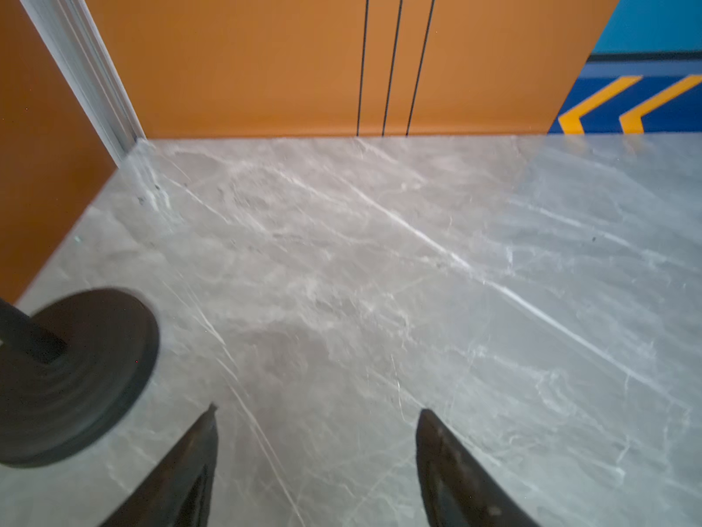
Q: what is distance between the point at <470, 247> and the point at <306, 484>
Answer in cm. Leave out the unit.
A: 22.2
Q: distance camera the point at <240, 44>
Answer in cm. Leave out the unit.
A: 35.3
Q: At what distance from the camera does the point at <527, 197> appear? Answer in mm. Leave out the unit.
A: 333
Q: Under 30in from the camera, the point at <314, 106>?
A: yes
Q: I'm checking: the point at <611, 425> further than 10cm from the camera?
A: yes
